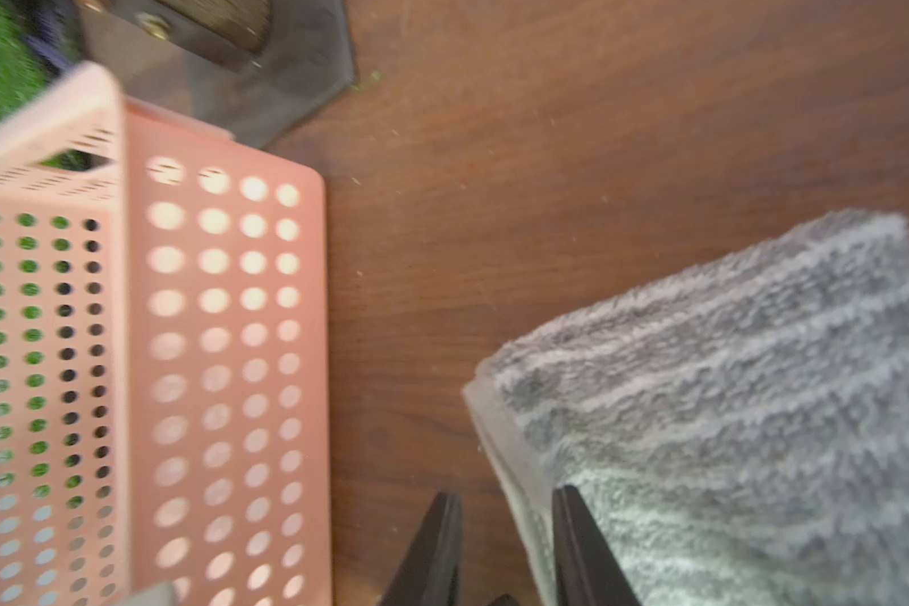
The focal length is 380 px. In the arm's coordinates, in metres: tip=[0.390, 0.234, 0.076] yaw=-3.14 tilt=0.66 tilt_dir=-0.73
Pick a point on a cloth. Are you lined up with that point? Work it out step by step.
Cloth: at (762, 415)
Spot straight below the gripper: (549, 447)
Gap right in the image ≈ 0.059 m
Gap up in the image ≈ 0.021 m
Image right, in the arm's axes = (cos(yaw), sin(yaw)) = (cos(-3.14), sin(-3.14)) = (-1.000, -0.002)
Image up, in the arm's axes = (-sin(yaw), cos(yaw)) = (0.002, -1.000)
Move = gap right · image right + gap up · image up = 0.059 · (-1.000, -0.002) + 0.021 · (0.002, -1.000) = (-0.059, -0.021) m
Target = tip + move = (0.390, 0.234) + (-0.059, -0.021) = (0.331, 0.213) m
Distance to move = √((-0.059)² + (-0.021)²) = 0.063 m
Lined up (within 0.02 m)? 0.063 ≥ 0.02, so no
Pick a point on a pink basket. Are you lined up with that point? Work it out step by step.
Pink basket: at (139, 275)
Spot straight below the gripper: (549, 447)
Gap right in the image ≈ -0.122 m
Gap up in the image ≈ 0.054 m
Image right, in the arm's axes = (cos(yaw), sin(yaw)) = (cos(-3.14), sin(-3.14)) = (-1.000, -0.002)
Image up, in the arm's axes = (-sin(yaw), cos(yaw)) = (0.002, -1.000)
Move = gap right · image right + gap up · image up = -0.122 · (-1.000, -0.002) + 0.054 · (0.002, -1.000) = (0.122, -0.054) m
Target = tip + move = (0.390, 0.234) + (0.122, -0.054) = (0.512, 0.180) m
Distance to move = √(0.122² + (-0.054)²) = 0.133 m
Lined up (within 0.02 m)? 0.133 ≥ 0.02, so no
